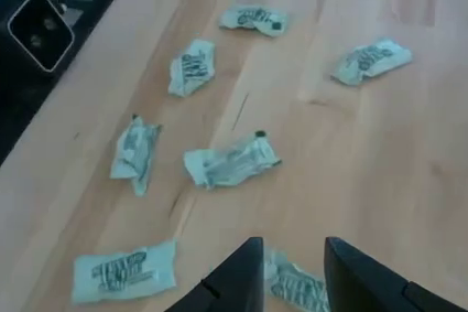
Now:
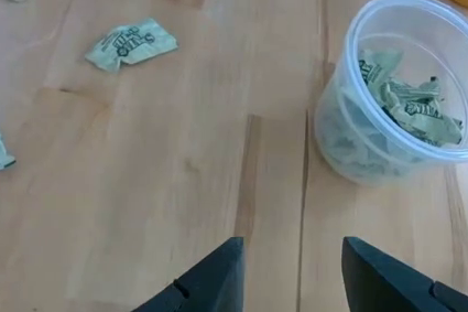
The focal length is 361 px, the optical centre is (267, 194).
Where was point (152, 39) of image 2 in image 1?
[390, 53]
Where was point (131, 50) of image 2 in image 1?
[372, 64]
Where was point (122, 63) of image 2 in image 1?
[364, 76]
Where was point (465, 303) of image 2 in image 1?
on the gripper
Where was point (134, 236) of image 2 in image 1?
[387, 235]
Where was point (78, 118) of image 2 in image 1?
[327, 125]
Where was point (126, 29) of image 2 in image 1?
[366, 47]
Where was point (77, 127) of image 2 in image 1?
[327, 133]
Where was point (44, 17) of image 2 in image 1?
[295, 46]
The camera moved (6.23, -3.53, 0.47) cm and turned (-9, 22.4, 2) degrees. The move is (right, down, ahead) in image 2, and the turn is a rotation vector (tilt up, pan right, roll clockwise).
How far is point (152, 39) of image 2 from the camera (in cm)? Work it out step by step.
Same point in image 1: (390, 53)
Lens distortion: small
With the camera's turn undone = (390, 53) rotated by (9, -22.4, -2) degrees = (242, -10)
Disparity in x = 242 − 152 = 90 px
Pixels from centre = 242 − 267 = -25 px
Depth = (focal length × move right − pixels from centre × move ahead) / disparity = (361 × 6.23 − (-25) × 0.47) / 90 = (2249.03 − (-11.75)) / 90 = 2260.78 / 90 = 25.1 cm
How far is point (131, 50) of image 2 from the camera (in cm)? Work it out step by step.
Same point in image 1: (372, 64)
Lens distortion: small
With the camera's turn undone = (372, 64) rotated by (9, -22.4, -2) degrees = (224, -1)
Disparity in x = 224 − 131 = 93 px
Pixels from centre = 224 − 267 = -43 px
Depth = (focal length × move right − pixels from centre × move ahead) / disparity = (361 × 6.23 − (-43) × 0.47) / 93 = (2249.03 − (-20.21)) / 93 = 2269.24 / 93 = 24.4 cm
